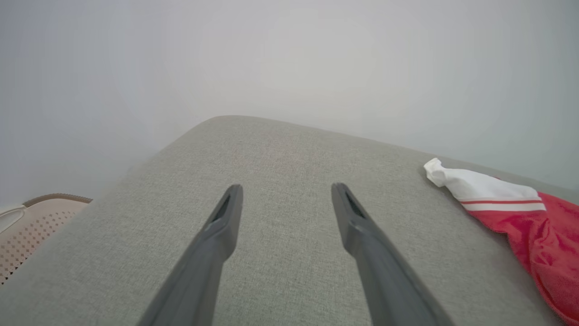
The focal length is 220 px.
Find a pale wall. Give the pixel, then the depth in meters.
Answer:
(289, 55), 0.529 meters

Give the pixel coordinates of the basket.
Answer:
(36, 226)

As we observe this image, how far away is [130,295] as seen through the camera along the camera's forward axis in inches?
7.29

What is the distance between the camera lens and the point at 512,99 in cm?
52.8

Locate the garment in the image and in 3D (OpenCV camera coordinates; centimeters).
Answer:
(498, 194), at (24.9, 4.6, 25.2)

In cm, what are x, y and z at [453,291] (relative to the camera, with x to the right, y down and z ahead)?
(15.1, 12.4, 19.4)

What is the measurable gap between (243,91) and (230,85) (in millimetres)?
35

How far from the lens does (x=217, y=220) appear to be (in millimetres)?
82

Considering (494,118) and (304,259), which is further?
(494,118)

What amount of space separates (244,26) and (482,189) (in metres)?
0.53

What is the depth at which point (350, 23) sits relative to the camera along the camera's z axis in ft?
1.55

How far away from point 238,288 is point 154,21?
61.4cm

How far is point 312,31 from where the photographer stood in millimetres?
493

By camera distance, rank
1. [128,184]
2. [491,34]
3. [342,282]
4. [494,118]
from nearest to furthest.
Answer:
[342,282]
[128,184]
[491,34]
[494,118]

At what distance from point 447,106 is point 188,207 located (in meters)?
0.64

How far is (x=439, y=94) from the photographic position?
1.788 ft

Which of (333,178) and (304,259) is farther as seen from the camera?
(333,178)

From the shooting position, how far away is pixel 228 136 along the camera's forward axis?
0.38 m

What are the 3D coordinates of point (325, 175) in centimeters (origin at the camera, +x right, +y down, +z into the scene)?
(5.1, 2.7, 30.6)

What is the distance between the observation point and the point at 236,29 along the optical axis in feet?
1.67
